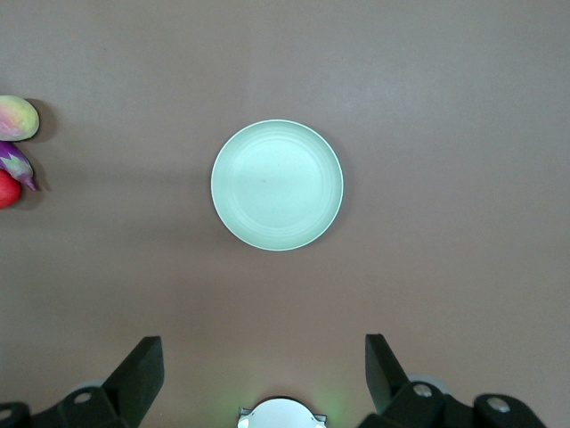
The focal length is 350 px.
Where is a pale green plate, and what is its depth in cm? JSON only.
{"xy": [276, 173], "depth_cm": 59.6}
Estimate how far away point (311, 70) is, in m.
0.557
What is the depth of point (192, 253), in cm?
64.4
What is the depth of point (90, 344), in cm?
70.2
